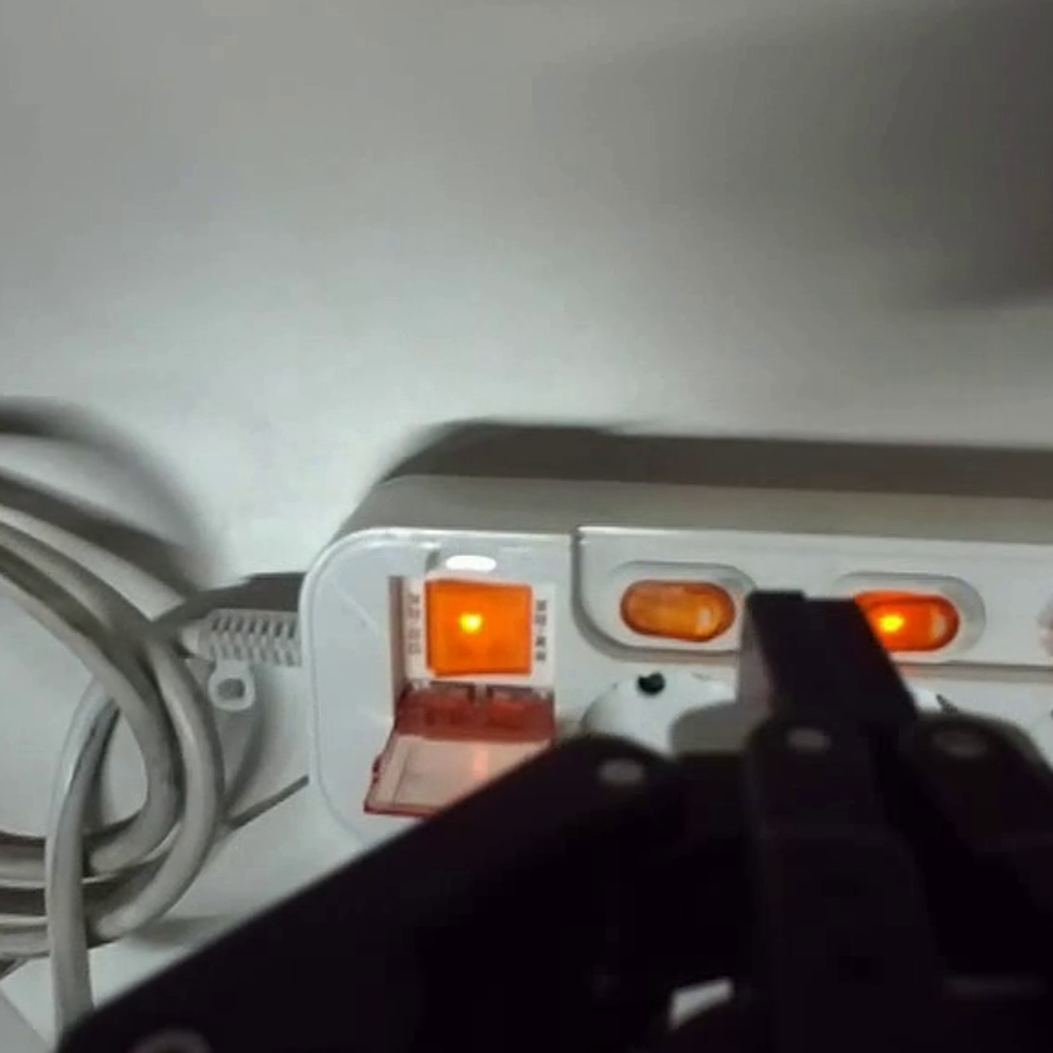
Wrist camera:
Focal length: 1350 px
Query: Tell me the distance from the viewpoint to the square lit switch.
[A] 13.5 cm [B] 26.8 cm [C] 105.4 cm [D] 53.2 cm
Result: [B]
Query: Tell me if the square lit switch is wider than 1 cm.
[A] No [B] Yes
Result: [B]
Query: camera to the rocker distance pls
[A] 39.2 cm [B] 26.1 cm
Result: [B]
